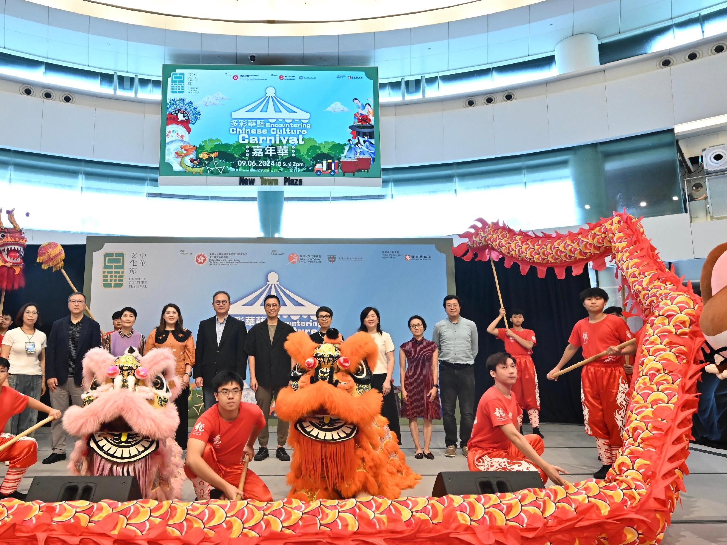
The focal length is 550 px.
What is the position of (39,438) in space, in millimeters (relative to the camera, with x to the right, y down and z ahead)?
(-3483, 1789, 5475)

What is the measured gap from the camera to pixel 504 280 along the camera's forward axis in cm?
828

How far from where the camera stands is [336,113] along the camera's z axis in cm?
868

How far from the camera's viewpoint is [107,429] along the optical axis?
9.15 ft

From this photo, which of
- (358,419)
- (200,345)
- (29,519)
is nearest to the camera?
(29,519)

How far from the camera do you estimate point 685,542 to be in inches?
117

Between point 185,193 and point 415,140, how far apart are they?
432cm

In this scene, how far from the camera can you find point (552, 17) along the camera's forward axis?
9.67 meters

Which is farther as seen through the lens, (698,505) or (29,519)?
(698,505)

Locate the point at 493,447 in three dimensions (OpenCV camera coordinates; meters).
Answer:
(0.74, 1.05, 3.52)

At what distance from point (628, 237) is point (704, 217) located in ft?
19.5

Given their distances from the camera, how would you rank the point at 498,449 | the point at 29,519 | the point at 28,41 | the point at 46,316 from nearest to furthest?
the point at 29,519, the point at 498,449, the point at 46,316, the point at 28,41

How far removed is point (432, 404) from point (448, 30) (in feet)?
22.1

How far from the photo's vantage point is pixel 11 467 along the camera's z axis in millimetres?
3026

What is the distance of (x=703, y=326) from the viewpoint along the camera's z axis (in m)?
3.09

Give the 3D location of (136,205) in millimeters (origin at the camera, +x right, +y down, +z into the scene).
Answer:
(-4132, -1209, 9483)

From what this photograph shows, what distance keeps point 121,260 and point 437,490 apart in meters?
5.10

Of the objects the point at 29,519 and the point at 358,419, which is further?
the point at 358,419

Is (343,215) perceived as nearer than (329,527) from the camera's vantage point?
No

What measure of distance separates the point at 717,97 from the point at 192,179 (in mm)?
8202

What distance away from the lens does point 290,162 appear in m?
8.41

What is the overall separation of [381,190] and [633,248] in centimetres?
695

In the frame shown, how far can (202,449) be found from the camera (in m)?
2.83
